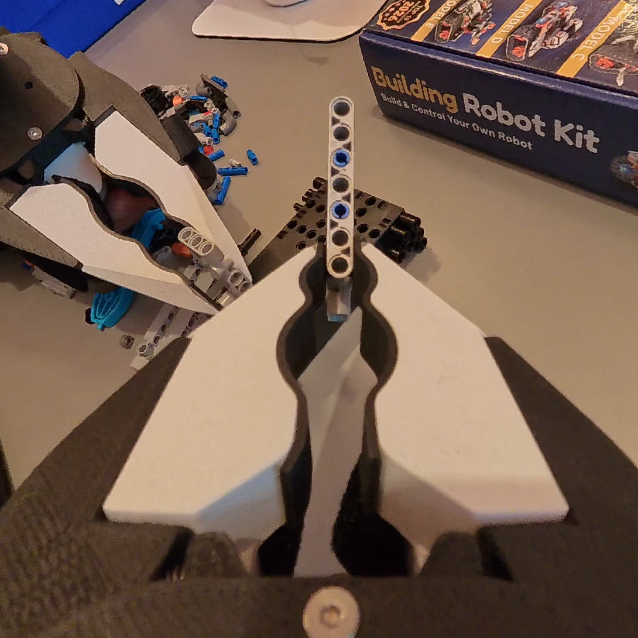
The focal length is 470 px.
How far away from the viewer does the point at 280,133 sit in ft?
1.136

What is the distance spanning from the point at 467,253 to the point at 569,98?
82 millimetres

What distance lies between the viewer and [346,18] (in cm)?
38.5

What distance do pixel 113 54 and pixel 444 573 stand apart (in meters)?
0.636

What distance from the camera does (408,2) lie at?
25.9 cm

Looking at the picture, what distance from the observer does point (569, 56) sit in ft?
0.640

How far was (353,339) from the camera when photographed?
0.781 ft

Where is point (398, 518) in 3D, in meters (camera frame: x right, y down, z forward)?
(0.013, 0.030, 0.075)

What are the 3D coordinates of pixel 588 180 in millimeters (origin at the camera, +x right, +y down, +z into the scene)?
(131, -68, 219)

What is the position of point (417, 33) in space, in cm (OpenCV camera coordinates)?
(5.4, -15.5, 24.3)

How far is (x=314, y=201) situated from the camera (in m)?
0.251

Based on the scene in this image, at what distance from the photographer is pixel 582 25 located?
200mm

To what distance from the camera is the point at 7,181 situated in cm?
21.4

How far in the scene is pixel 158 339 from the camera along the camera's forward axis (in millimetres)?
282

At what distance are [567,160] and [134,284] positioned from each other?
0.214 metres
